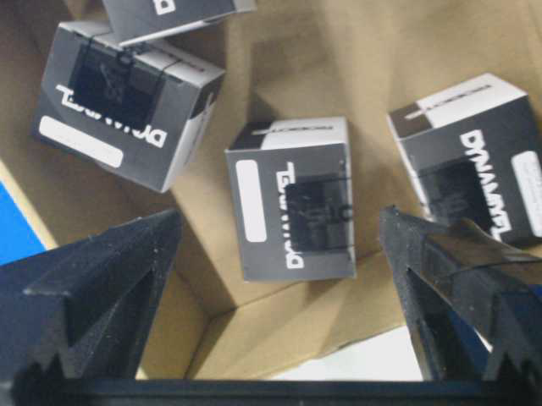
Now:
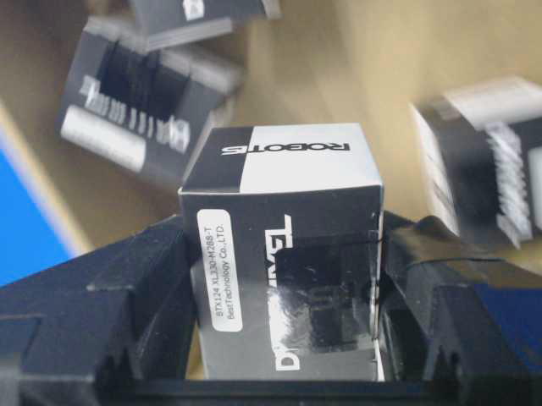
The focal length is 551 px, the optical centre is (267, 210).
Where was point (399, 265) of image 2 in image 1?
on the gripper
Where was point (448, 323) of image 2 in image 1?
on the gripper
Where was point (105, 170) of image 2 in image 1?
[83, 170]
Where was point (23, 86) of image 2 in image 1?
out of view
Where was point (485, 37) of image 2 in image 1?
[466, 35]
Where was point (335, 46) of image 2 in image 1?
[315, 45]
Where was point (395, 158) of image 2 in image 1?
[377, 157]
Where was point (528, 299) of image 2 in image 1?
on the gripper
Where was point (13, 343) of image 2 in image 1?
on the gripper
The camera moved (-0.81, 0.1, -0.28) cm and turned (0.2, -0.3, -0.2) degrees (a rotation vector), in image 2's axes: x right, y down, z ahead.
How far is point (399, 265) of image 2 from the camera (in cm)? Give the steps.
Same point in image 1: it moves with the camera, so can't triangulate
Depth ≈ 11.3 cm
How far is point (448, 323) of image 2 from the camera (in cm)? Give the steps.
Same point in image 1: it moves with the camera, so can't triangulate
Depth ≈ 8.9 cm
